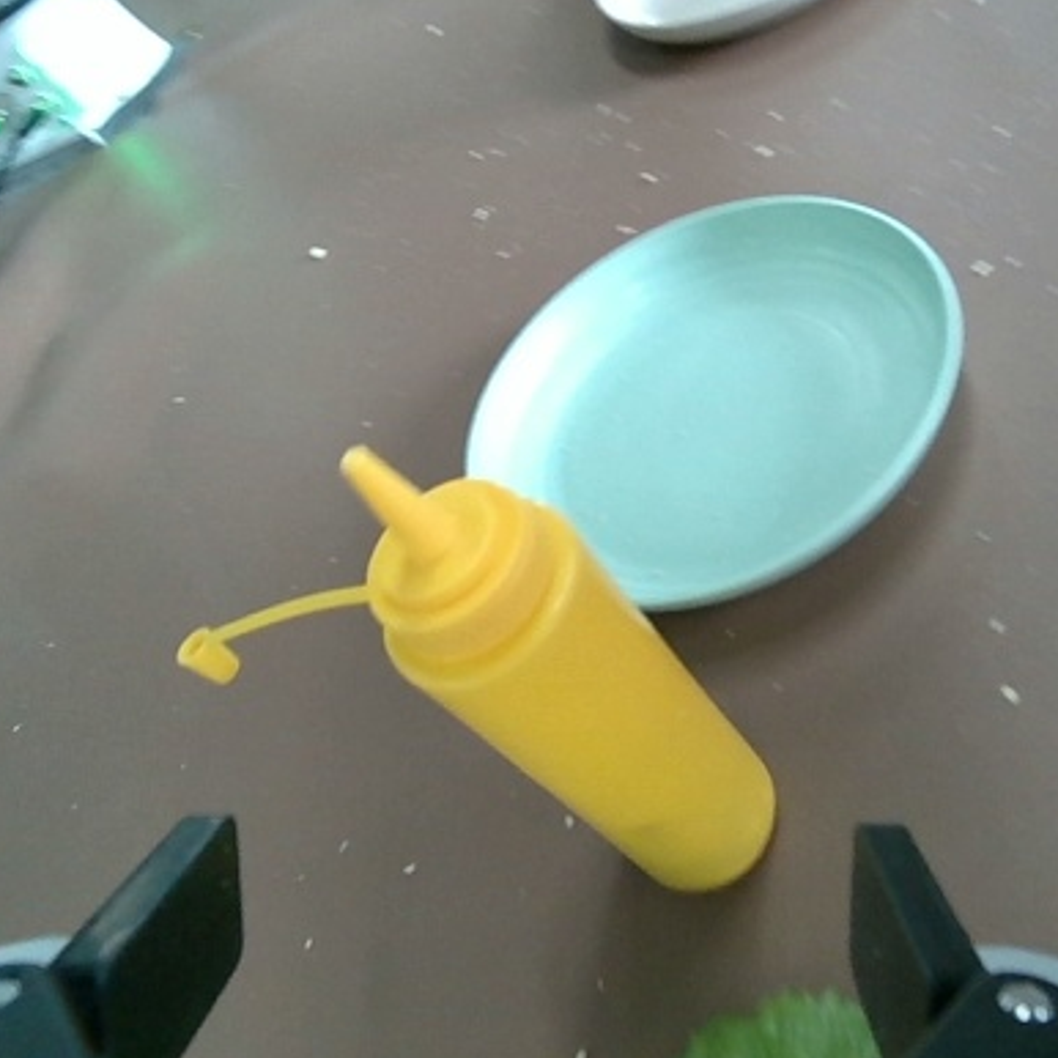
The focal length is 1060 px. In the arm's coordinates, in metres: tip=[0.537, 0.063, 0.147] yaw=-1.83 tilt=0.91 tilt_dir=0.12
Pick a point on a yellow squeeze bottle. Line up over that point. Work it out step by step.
Yellow squeeze bottle: pixel (513, 629)
Spot straight below the gripper: (837, 1038)
Error right in the picture ≈ -0.018 m
Error up in the picture ≈ 0.052 m
Picture right, in the arm's axes = (cos(yaw), sin(yaw)) = (cos(-1.83), sin(-1.83)) = (-0.256, -0.967)
Picture up, in the arm's axes = (-sin(yaw), cos(yaw)) = (0.967, -0.256)
Move = error right × picture right + error up × picture up = -0.018 × (-0.256, -0.967) + 0.052 × (0.967, -0.256) = (0.055, 0.004) m
New position = tip + move = (0.537, 0.063) + (0.055, 0.004) = (0.592, 0.067) m
Distance to move = √(0.055² + 0.004²) = 0.055 m
Already lined up (within 0.02 m)? 0.055 ≥ 0.02, so no
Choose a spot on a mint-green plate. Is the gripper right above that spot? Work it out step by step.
Mint-green plate: pixel (724, 396)
Spot straight below the gripper: (837, 1038)
Error right in the picture ≈ -0.012 m
Error up in the picture ≈ 0.234 m
Picture right, in the arm's axes = (cos(yaw), sin(yaw)) = (cos(-1.83), sin(-1.83)) = (-0.256, -0.967)
Picture up, in the arm's axes = (-sin(yaw), cos(yaw)) = (0.967, -0.256)
Move = error right × picture right + error up × picture up = -0.012 × (-0.256, -0.967) + 0.234 × (0.967, -0.256) = (0.229, -0.048) m
New position = tip + move = (0.537, 0.063) + (0.229, -0.048) = (0.766, 0.015) m
Distance to move = √(0.229² + (-0.048)²) = 0.234 m
Lined up (within 0.02 m)? 0.234 ≥ 0.02, so no
